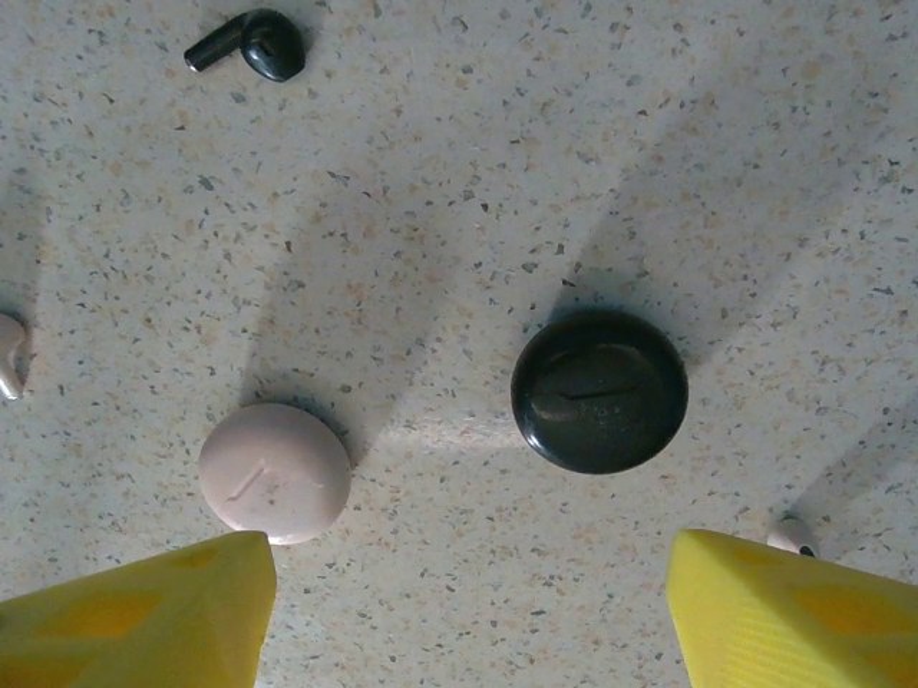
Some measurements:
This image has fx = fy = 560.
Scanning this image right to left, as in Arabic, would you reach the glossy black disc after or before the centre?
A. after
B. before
B
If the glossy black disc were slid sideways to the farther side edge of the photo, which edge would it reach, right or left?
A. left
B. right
A
